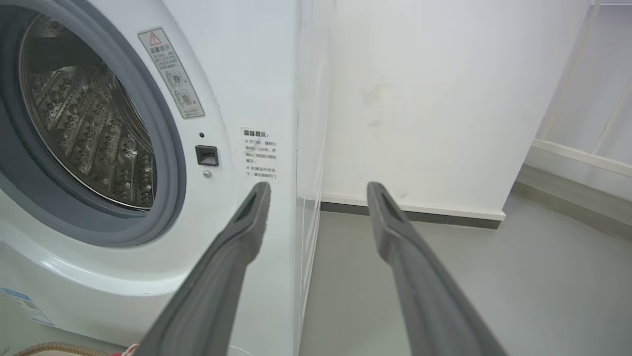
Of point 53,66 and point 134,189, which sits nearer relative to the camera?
point 53,66

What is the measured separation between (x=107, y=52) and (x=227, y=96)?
130 millimetres

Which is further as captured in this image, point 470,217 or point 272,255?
point 470,217

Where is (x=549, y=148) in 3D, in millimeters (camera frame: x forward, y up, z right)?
(1184, 137, 1185)

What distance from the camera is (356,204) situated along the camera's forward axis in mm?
961

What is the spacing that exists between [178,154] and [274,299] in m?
0.23

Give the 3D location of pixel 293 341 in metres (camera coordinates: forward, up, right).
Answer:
(0.386, -0.266, -0.034)

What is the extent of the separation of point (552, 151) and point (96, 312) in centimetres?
181.5

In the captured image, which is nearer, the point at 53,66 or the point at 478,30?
the point at 53,66

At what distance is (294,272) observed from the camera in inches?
12.16

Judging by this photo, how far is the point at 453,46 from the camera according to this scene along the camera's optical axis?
2.270ft

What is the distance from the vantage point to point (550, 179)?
1194mm

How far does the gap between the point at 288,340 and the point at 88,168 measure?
1.874 feet

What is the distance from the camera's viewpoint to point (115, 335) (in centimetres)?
46.6

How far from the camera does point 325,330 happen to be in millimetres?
578

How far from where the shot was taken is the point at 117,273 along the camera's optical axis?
1.281 feet

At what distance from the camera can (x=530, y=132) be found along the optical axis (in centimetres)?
77.0

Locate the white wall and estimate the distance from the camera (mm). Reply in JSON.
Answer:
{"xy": [419, 98], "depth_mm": 767}
